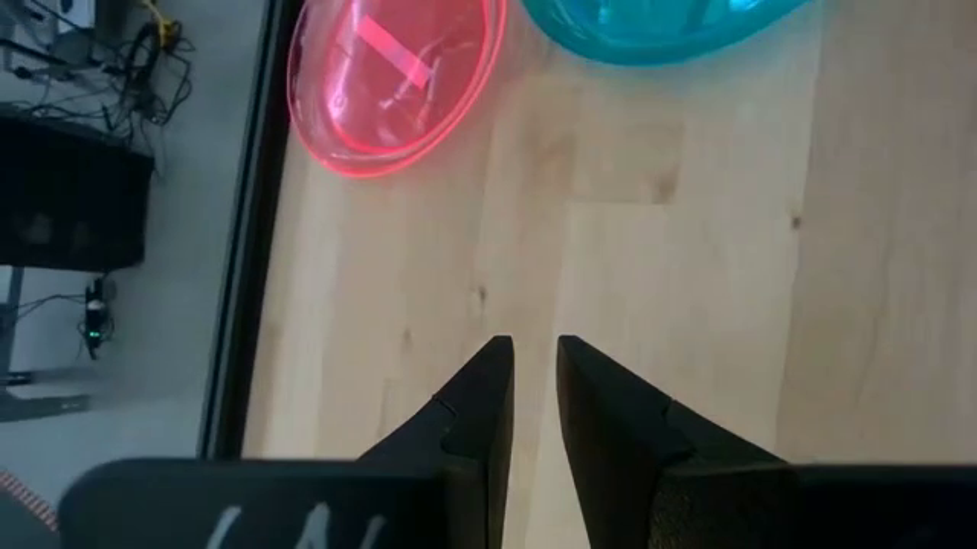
Horizontal alignment with the blue plate located at column 615, row 31 requires moving which way, left or right?
right
How far must the jaws travel forward to reach the level of the blue plate located at column 615, row 31?
155 mm
